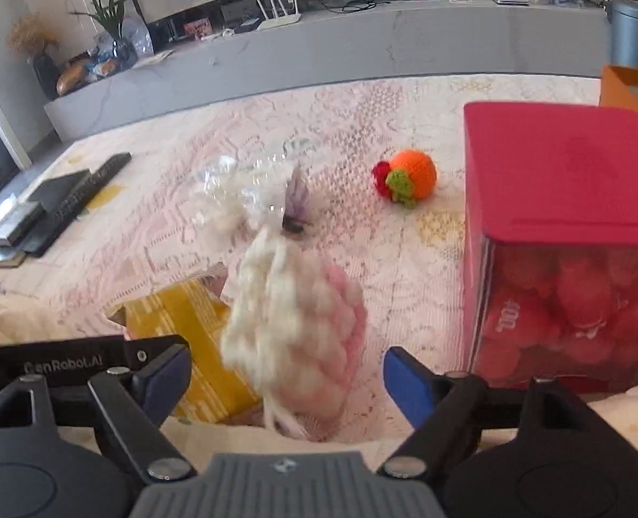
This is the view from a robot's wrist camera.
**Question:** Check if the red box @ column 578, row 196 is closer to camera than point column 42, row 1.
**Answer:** yes

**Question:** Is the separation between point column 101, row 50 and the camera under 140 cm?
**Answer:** no

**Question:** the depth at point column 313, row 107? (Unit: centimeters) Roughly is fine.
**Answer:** 52

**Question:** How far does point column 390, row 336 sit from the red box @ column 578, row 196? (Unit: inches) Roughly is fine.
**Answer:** 6

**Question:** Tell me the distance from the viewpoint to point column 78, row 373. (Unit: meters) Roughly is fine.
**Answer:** 0.14

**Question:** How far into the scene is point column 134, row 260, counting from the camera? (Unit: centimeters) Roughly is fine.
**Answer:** 36

